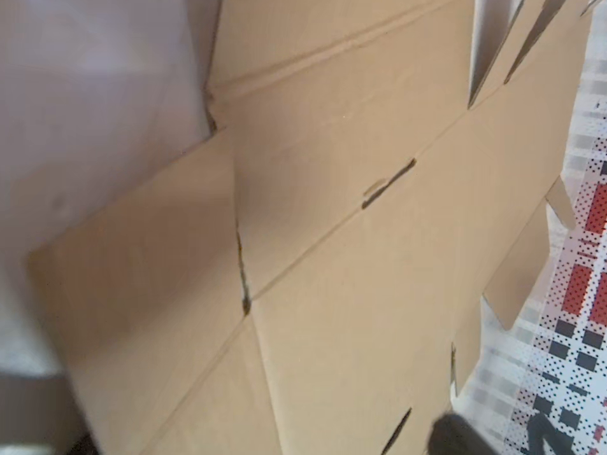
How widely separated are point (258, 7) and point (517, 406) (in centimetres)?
74.1

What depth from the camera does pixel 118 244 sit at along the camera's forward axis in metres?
0.085

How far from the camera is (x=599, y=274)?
647 millimetres

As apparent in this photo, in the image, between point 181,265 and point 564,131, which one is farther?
point 564,131

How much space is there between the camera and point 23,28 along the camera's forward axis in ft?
0.206

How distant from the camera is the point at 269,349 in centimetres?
13.1

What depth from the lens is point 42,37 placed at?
6.5 centimetres

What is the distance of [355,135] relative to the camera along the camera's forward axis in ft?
0.443

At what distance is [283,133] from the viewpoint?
0.111 metres

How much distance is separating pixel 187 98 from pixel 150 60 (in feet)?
0.036

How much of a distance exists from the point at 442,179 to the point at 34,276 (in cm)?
17.3

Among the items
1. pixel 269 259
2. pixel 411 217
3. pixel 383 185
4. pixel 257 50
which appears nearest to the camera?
pixel 257 50

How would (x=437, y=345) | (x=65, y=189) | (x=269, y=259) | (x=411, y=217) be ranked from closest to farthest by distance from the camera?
(x=65, y=189) → (x=269, y=259) → (x=411, y=217) → (x=437, y=345)

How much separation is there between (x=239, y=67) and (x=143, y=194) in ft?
0.111

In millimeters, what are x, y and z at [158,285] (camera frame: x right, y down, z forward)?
(-32, 12, 94)

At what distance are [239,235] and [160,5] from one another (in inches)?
2.09

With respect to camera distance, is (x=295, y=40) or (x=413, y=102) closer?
(x=295, y=40)

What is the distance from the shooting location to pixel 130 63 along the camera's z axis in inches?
3.03

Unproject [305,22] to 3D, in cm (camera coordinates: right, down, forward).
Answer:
(0.0, -4.8, 10.3)

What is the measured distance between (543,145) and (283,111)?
33.7cm

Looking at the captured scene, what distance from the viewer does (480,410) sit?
1.425 ft

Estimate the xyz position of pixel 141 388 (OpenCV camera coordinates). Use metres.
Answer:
(-0.037, 0.033, 0.097)

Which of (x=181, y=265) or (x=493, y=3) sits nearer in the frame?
(x=181, y=265)
